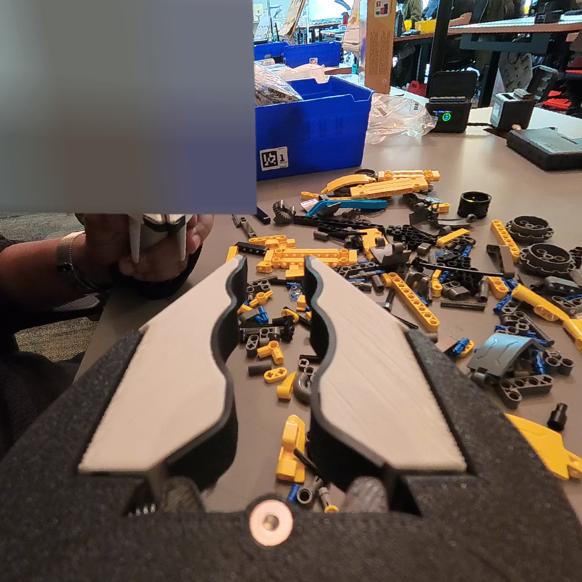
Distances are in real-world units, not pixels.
The distance from the point at (380, 277) to the point at (386, 405) is 25.2 cm.
The distance from the camera to the point at (114, 279) is 32.8 cm.
The point at (518, 413) appears at a camera distance of 20.8 cm.
Relative to the camera, the point at (380, 277) sits at a depth of 31.8 cm.
In terms of distance to the camera, between the point at (226, 389) and the point at (245, 368) the larger belongs to the point at (245, 368).
Of the point at (318, 59) and the point at (386, 405), the camera is closer to the point at (386, 405).
